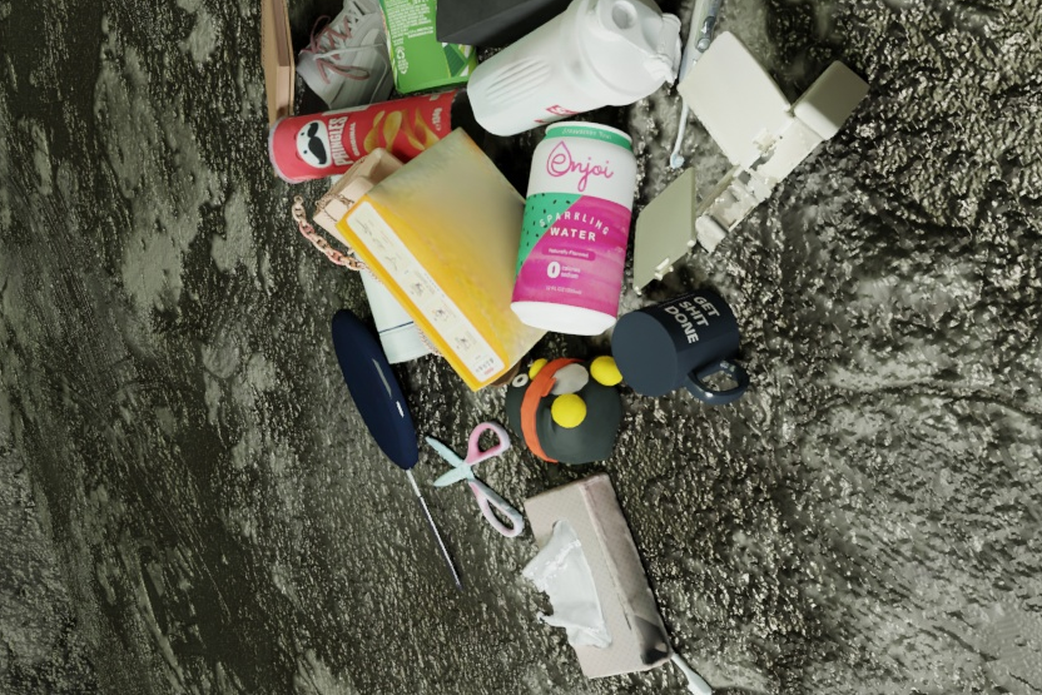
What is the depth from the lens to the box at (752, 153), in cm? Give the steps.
Edges: (633, 289), (853, 71)
True span across the line of sight ≈ 20.9 cm
Apparent span = √((853 - 633)² + (289 - 71)²) = 310 px
Focal length ≈ 1150 px
Distance from the camera = focal length × true span / apparent span = 1150 × 20.9 / 310 = 77.5 cm
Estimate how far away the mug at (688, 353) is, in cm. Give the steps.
Edges: (611, 346), (740, 346)
True span across the line of sight ≈ 10.4 cm
Apparent span = 740 - 611 = 129 px
Distance from the camera = focal length × true span / apparent span = 1150 × 10.4 / 129 = 92.7 cm
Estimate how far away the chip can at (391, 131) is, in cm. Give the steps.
Edges: (269, 155), (473, 115)
True span across the line of sight ≈ 21.0 cm
Apparent span = √((473 - 269)² + (155 - 115)²) = 208 px
Distance from the camera = focal length × true span / apparent span = 1150 × 21.0 / 208 = 116.1 cm
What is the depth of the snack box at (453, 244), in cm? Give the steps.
Edges: (392, 172), (536, 343)
True span across the line of sight ≈ 20.0 cm
Apparent span = √((536 - 392)² + (343 - 172)²) = 224 px
Distance from the camera = focal length × true span / apparent span = 1150 × 20.0 / 224 = 102.7 cm
